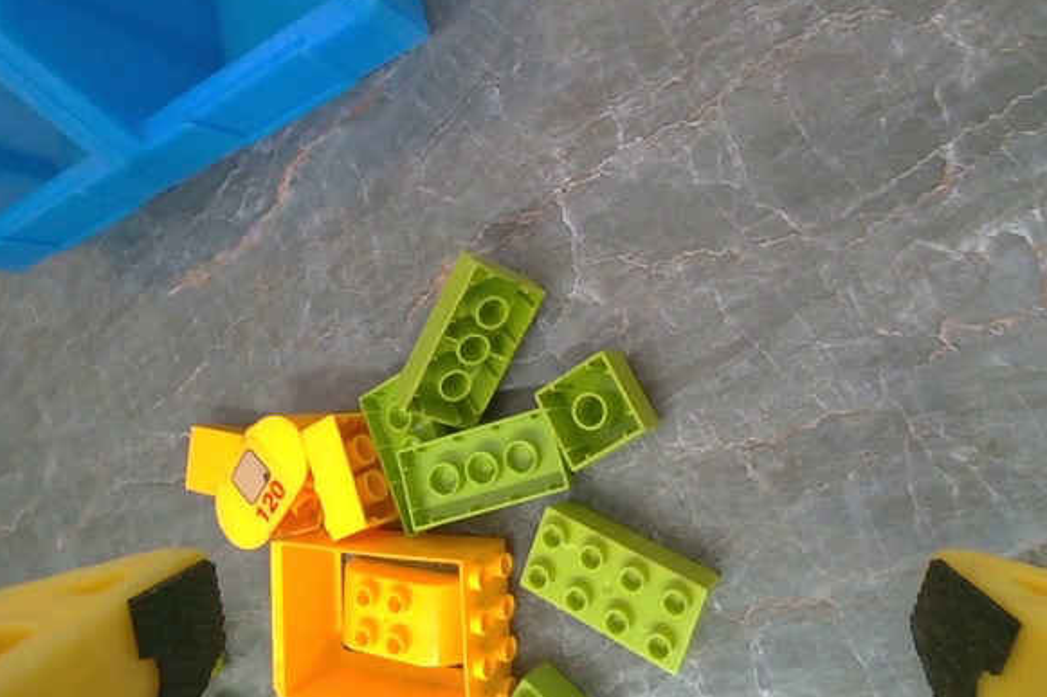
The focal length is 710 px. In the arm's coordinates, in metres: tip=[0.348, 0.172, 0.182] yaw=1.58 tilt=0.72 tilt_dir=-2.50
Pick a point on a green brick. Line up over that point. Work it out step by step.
Green brick: at (602, 573)
Spot straight below the gripper: (791, 466)
Offset right in the image ≈ -0.061 m
Offset up in the image ≈ -0.037 m
Image right, in the arm's axes = (cos(yaw), sin(yaw)) = (cos(1.58), sin(1.58)) = (-0.009, 1.000)
Image up, in the arm's axes = (-sin(yaw), cos(yaw)) = (-1.000, -0.009)
Move = offset right * image right + offset up * image up = -0.061 * (-0.009, 1.000) + (-0.037) * (-1.000, -0.009) = (0.038, -0.061) m
Target = tip + move = (0.348, 0.172) + (0.038, -0.061) = (0.386, 0.111) m
Length of the move = sqrt(0.038^2 + (-0.061)^2) = 0.072 m
Lined up before the move (within 0.02 m)? 0.072 >= 0.02, so no
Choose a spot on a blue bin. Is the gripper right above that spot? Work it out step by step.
Blue bin: at (163, 26)
Spot straight below the gripper: (791, 466)
Offset right in the image ≈ -0.271 m
Offset up in the image ≈ 0.201 m
Image right, in the arm's axes = (cos(yaw), sin(yaw)) = (cos(1.58), sin(1.58)) = (-0.009, 1.000)
Image up, in the arm's axes = (-sin(yaw), cos(yaw)) = (-1.000, -0.009)
Move = offset right * image right + offset up * image up = -0.271 * (-0.009, 1.000) + 0.201 * (-1.000, -0.009) = (-0.199, -0.273) m
Target = tip + move = (0.348, 0.172) + (-0.199, -0.273) = (0.149, -0.101) m
Length of the move = sqrt((-0.199)^2 + (-0.273)^2) = 0.338 m
Lined up (within 0.02 m)? 0.338 >= 0.02, so no
